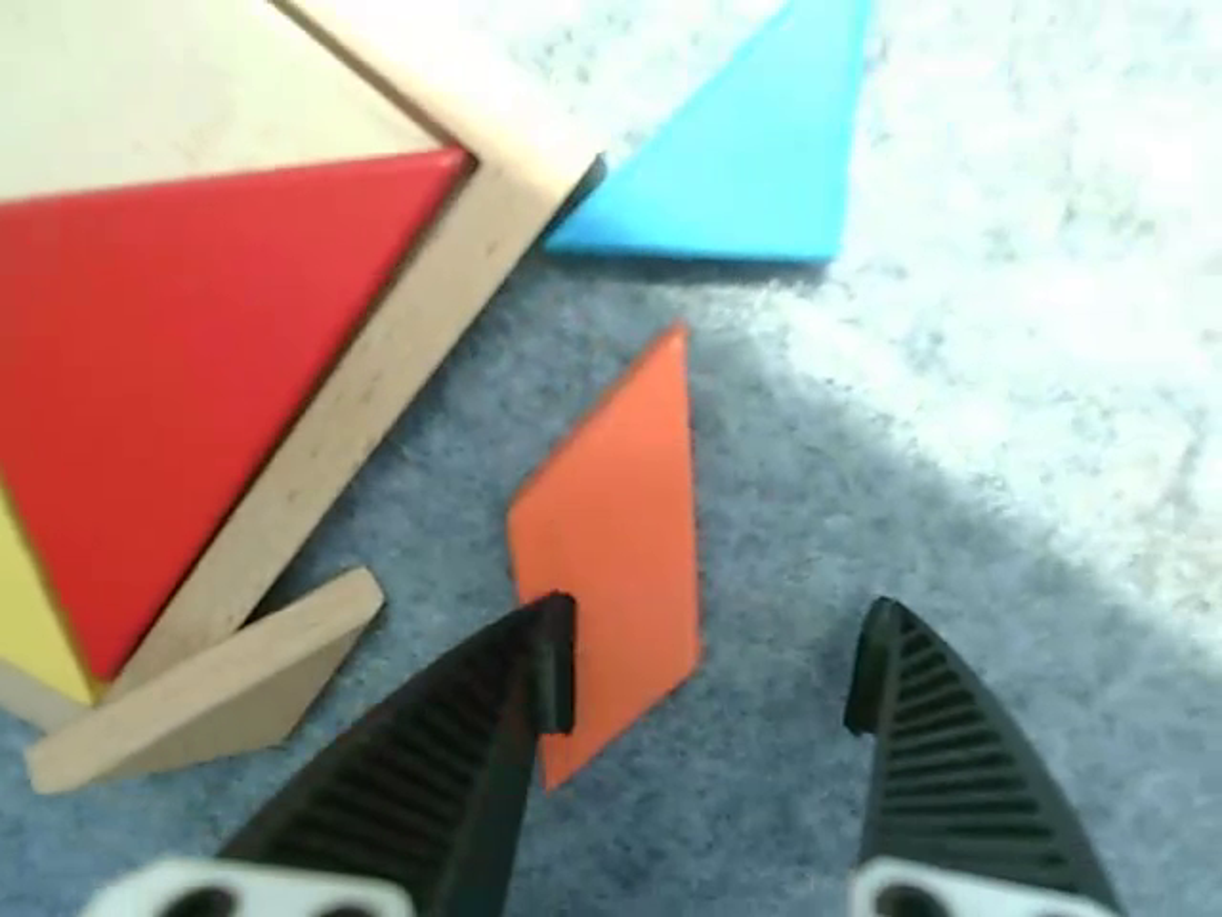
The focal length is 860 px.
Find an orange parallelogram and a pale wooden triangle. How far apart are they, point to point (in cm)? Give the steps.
Orange parallelogram: at (611, 545), depth ≈ 12.0 cm
Pale wooden triangle: at (210, 690), depth ≈ 12.0 cm
Gap across the image ≈ 5.9 cm
Depth gap = 12.0 − 12.0 = 0.0 cm
Straight-line distance = √(gap across the image² + depth gap²) = √(5.9² + 0.0²) = 5.9 cm
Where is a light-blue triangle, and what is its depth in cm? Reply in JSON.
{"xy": [747, 153], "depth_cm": 9.7}
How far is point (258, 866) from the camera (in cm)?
7.3
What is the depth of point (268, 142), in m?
0.10
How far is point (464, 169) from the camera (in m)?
0.10
